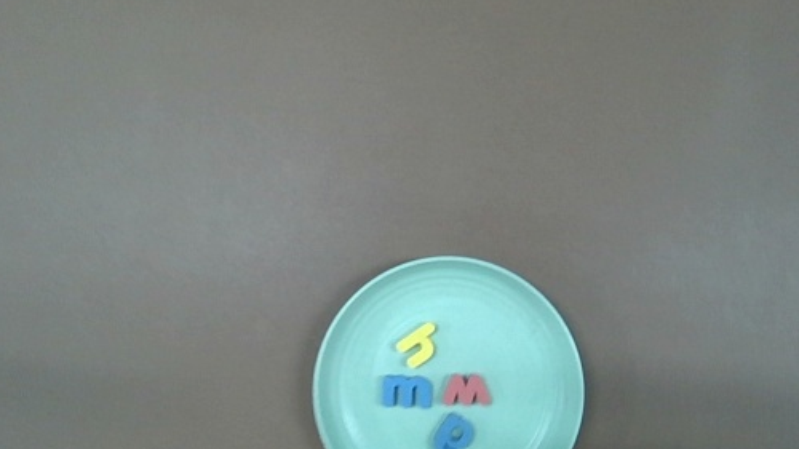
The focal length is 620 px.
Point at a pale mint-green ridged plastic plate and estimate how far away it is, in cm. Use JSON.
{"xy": [502, 331], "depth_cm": 48.0}
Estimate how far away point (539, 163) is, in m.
0.49
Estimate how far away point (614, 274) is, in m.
0.48
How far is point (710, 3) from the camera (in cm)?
49.0
